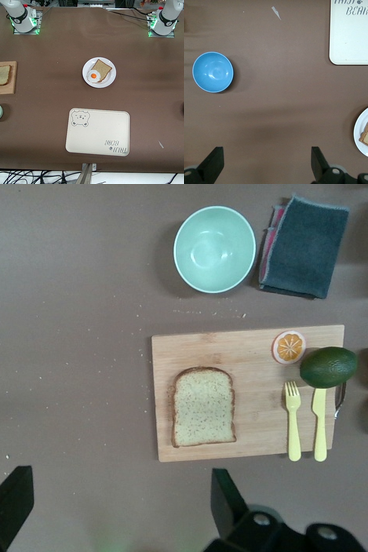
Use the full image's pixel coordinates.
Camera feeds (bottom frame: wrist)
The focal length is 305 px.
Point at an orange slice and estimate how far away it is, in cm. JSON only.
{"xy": [289, 347], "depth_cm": 51.4}
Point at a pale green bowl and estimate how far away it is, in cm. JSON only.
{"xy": [213, 247], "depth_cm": 47.8}
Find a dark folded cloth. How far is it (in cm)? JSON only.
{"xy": [305, 246], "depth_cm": 47.6}
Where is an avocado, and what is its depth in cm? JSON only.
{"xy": [329, 368], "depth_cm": 46.8}
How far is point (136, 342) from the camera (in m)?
0.526
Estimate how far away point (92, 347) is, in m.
0.526
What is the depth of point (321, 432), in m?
0.555
